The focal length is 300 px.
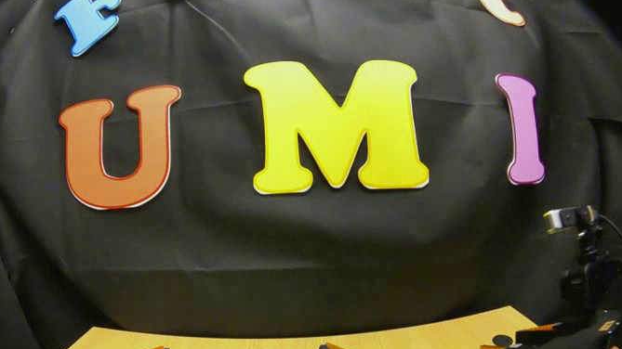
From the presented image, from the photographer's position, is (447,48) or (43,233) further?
(447,48)

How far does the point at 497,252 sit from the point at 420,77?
1.510ft

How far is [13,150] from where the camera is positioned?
1.426 feet

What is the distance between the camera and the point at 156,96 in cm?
55.0

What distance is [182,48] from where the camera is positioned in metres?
0.565

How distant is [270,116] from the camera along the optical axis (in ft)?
1.809

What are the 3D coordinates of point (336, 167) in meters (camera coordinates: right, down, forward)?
(0.047, -0.016, 0.553)

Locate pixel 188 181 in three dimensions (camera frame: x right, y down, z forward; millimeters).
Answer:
(-234, 10, 538)

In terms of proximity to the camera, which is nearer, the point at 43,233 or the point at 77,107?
the point at 43,233

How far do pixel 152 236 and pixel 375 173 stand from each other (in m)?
0.460

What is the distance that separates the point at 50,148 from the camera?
0.498 m

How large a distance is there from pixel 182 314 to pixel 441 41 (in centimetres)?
91.7

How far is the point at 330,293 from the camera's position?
0.552 metres

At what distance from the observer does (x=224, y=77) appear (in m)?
0.559

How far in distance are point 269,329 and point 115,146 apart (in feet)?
1.848

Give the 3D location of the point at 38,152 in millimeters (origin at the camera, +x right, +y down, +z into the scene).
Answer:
(-610, -101, 475)

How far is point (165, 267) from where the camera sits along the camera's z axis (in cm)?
51.8

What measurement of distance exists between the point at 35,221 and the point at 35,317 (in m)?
0.308

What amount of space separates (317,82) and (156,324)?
0.676 metres

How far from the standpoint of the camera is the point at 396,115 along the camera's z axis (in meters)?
0.563
